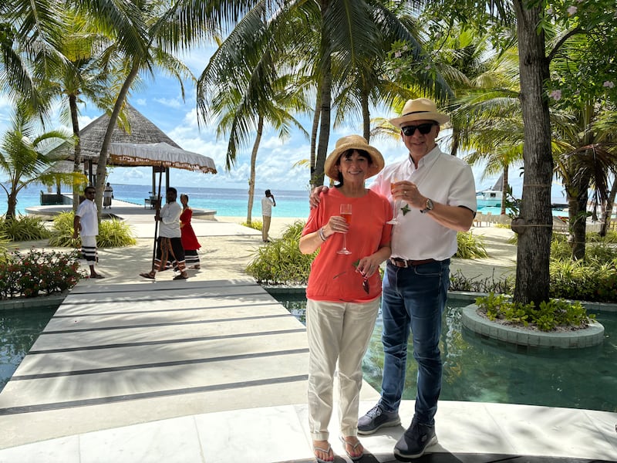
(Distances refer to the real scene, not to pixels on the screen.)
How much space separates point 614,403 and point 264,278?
555 cm

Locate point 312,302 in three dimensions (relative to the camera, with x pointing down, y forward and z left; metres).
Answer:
(0.38, 2.39, -0.02)

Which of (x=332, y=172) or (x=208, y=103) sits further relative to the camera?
(x=208, y=103)

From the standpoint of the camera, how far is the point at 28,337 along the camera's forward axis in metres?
5.20

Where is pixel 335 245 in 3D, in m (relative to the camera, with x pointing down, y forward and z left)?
(0.07, 2.36, -0.14)

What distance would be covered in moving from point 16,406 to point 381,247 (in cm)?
287

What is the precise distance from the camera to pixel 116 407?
3.25 meters

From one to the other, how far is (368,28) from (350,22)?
0.35m

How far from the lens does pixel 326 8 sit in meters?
8.48

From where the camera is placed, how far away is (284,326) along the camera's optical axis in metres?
5.34

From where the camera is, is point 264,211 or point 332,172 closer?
point 332,172

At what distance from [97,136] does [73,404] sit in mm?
17966

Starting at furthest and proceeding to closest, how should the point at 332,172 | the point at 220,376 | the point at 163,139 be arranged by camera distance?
the point at 163,139
the point at 220,376
the point at 332,172

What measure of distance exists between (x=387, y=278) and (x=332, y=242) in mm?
459

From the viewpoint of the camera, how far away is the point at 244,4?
8.62 meters

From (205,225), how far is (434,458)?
17.1 metres

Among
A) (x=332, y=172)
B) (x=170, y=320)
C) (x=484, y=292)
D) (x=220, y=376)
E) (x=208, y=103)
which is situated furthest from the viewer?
(x=208, y=103)

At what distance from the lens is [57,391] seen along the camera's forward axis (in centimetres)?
347

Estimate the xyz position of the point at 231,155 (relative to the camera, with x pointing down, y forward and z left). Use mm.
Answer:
(-1618, 9531, 1634)

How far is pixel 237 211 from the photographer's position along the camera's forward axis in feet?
205

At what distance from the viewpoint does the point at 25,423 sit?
9.85ft

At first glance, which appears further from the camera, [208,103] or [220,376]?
[208,103]

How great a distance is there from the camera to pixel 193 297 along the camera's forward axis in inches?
261
